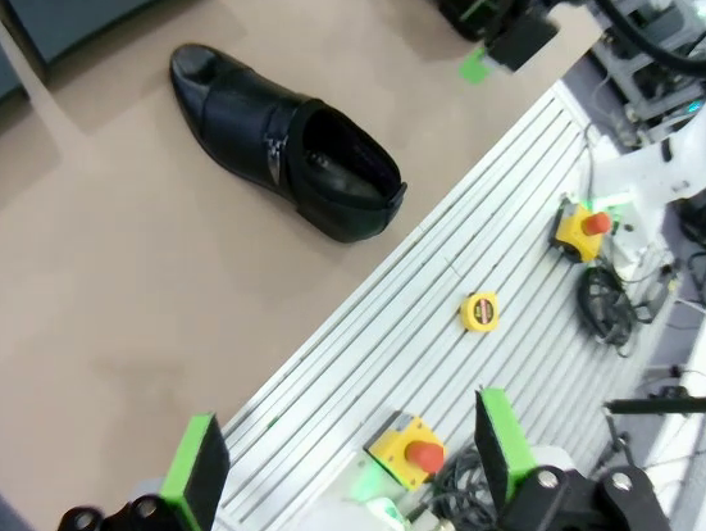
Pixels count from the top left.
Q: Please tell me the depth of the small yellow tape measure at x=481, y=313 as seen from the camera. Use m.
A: 0.674 meters.
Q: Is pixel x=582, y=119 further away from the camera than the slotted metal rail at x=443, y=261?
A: Yes.
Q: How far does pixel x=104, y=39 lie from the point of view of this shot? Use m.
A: 0.409 meters.
